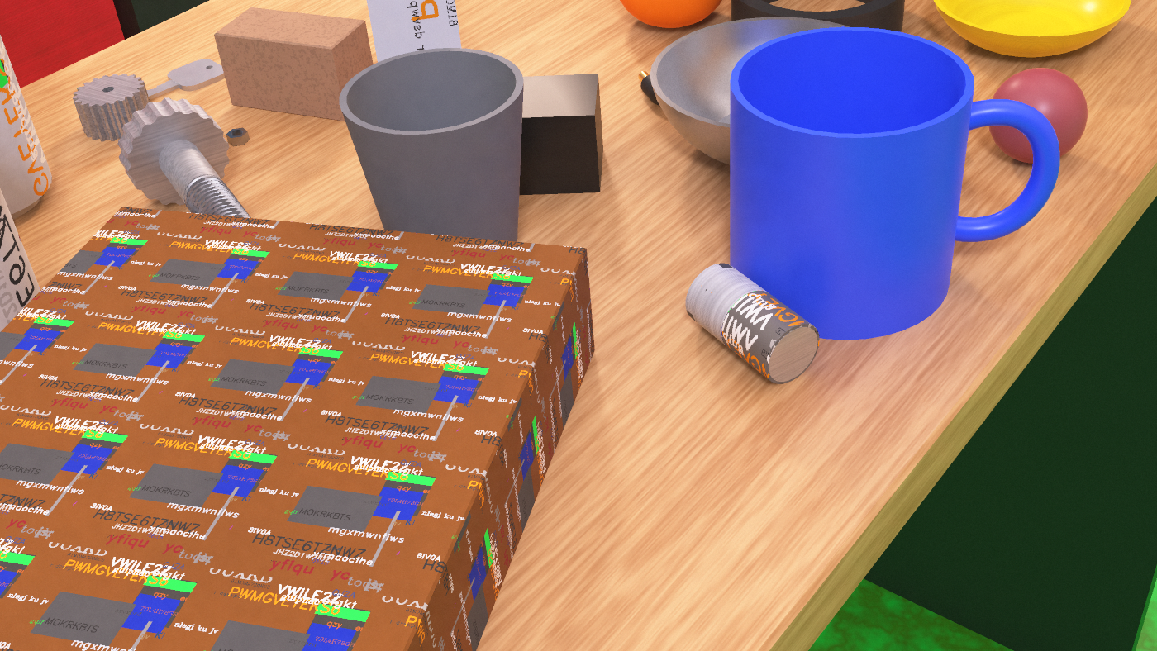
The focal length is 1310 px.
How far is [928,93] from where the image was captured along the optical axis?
1.700 ft

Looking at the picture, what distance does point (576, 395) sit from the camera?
0.492 metres

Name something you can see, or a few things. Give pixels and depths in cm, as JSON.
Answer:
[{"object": "mug", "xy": [866, 194], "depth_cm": 46.9}, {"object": "box", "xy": [292, 60], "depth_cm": 67.0}]

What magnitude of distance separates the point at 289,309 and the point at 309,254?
3.4 centimetres

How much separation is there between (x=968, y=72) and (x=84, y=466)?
1.114 feet

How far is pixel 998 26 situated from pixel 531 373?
0.410 metres

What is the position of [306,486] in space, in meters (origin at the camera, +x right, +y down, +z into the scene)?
(-0.082, 0.048, 0.393)

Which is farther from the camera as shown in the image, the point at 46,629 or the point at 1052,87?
the point at 1052,87

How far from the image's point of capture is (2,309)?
52.0cm

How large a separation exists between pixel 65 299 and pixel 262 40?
0.770 feet

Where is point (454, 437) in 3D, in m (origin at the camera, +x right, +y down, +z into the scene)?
(-0.038, 0.035, 0.405)

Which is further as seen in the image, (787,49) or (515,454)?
(787,49)

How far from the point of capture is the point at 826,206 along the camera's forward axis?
47.5 cm

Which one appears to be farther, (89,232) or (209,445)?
(89,232)

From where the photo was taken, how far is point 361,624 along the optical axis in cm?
34.9

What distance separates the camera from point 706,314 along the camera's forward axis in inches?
19.78

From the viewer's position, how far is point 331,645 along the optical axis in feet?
1.128

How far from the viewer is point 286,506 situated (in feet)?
1.267
